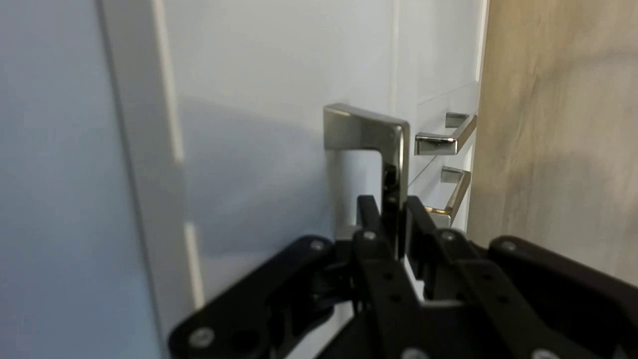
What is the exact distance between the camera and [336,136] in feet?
0.48

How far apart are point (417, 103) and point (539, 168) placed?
25.89 inches

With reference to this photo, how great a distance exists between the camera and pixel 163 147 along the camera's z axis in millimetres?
88

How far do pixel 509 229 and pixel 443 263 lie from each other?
0.86 metres

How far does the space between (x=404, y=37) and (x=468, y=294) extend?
0.19m

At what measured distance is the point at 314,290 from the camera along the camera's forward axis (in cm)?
12.0

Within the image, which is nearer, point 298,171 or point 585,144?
point 298,171

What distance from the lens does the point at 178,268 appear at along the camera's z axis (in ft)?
0.32

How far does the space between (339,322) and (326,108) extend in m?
0.10

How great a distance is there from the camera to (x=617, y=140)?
0.72 meters

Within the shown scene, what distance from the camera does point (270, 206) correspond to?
12.4 centimetres

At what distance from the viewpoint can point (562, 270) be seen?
10.6cm

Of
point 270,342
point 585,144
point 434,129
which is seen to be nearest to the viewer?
point 270,342

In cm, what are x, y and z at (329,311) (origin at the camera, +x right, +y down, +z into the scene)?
(0.3, 4.5, 12.5)

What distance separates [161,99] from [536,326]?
0.314ft

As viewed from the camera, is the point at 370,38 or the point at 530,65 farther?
the point at 530,65

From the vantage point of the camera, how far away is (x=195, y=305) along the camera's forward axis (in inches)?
4.01

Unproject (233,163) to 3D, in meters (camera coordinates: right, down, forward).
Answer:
(-0.025, -0.005, 0.105)

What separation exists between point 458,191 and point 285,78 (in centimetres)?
27.3

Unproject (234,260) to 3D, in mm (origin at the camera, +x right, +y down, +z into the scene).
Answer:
(-27, 25, 112)

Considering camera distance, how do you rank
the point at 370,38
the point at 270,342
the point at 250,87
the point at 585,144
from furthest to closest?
the point at 585,144 > the point at 370,38 > the point at 250,87 > the point at 270,342

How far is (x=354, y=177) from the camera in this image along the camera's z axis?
0.18 meters

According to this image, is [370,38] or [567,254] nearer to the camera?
[370,38]
